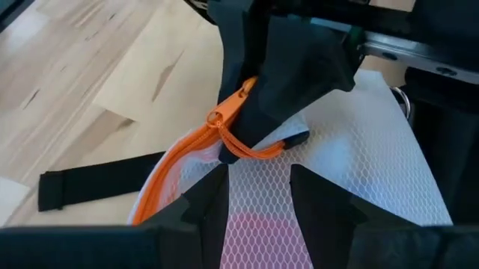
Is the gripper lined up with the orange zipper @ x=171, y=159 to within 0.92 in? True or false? false
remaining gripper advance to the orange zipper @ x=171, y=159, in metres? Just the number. 0.012
